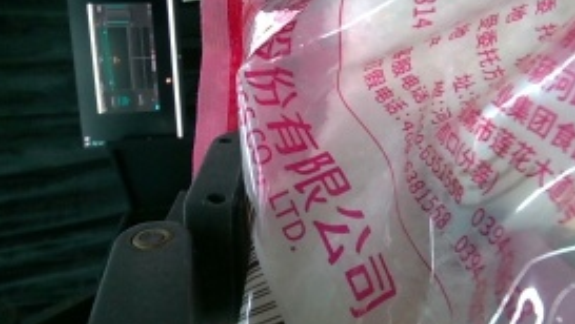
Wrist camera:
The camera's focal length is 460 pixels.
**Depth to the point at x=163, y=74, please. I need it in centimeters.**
About 149.3 cm

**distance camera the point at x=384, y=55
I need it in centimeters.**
About 14.5 cm

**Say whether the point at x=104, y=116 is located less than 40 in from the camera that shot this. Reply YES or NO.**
NO

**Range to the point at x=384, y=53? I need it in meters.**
About 0.145 m

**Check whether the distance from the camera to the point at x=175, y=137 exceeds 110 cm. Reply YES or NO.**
YES

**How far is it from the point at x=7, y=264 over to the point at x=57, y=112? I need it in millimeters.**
About 596 mm

